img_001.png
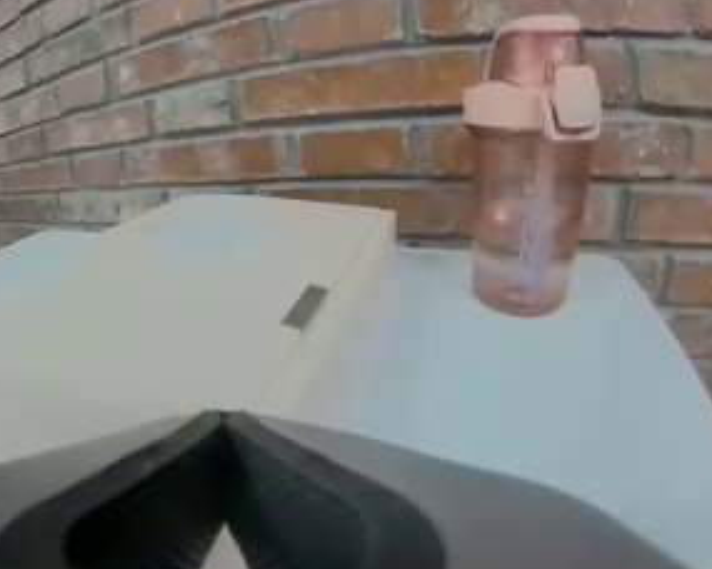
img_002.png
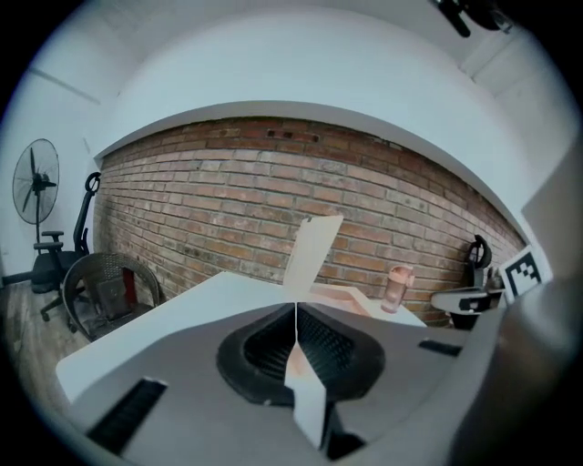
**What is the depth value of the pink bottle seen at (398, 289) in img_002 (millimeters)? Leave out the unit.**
399

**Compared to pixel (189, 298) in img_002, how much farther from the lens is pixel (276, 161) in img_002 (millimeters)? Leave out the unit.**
202

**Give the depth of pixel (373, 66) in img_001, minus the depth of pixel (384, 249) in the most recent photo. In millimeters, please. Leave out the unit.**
-195

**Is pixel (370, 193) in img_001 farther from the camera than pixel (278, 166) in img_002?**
No.

